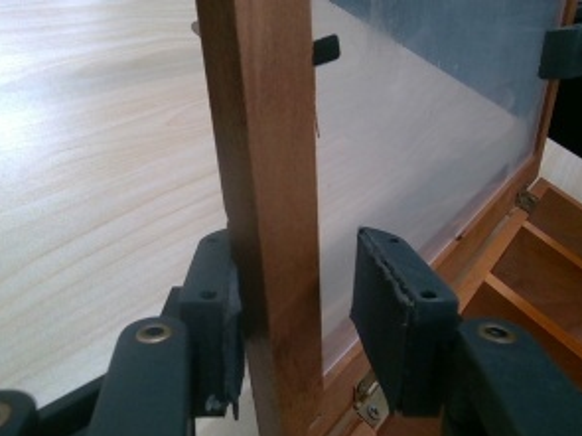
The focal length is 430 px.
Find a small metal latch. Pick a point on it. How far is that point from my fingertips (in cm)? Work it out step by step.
Where the fingertips would meet: at (293, 265), depth ≈ 11.4 cm
Small metal latch: at (365, 391), depth ≈ 11.8 cm
Ahead = object depth − fingertip depth = 11.8 − 11.4 = 0.4 cm
Right of the fingertips ≈ 2.1 cm
Down from the fingertips ≈ 3.5 cm
Straight-line distance = √(ahead² + right² + down²) = √(0.4² + 2.1² + 3.5²) = 4.1 cm
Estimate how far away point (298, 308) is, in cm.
8.5
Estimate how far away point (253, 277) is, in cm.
7.8
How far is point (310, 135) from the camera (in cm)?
7.4
